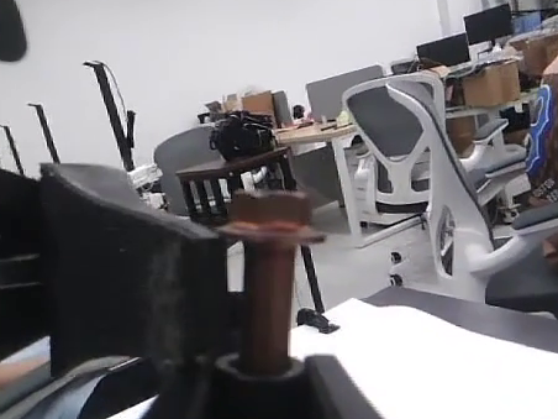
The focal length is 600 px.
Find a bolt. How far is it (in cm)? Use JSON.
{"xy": [270, 221], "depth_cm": 10.6}
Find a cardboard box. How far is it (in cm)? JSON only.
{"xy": [495, 85], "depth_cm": 325.6}
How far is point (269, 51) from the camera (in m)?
5.07
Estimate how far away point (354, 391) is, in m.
0.10
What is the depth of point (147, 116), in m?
4.68
